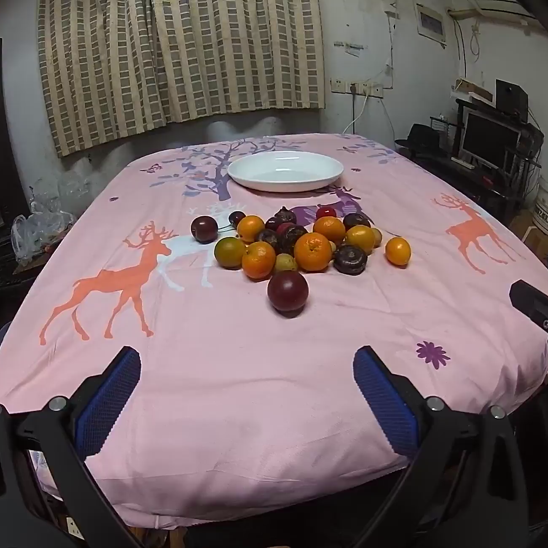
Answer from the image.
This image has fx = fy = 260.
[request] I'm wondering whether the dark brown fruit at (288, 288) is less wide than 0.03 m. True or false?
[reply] False.
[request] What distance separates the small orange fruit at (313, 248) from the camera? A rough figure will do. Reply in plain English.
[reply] From the viewpoint of this photo, the small orange fruit at (313, 248) is 28 cm away.
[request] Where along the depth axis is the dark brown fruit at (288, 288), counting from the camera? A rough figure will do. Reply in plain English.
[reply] The estimated depth of the dark brown fruit at (288, 288) from the camera is 25 cm.
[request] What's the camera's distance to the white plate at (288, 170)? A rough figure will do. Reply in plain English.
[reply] The distance from the camera to the white plate at (288, 170) is 58 cm.
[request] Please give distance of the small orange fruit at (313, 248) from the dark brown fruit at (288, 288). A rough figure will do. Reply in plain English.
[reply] Straight-line distance, the small orange fruit at (313, 248) to the dark brown fruit at (288, 288): 7 cm.
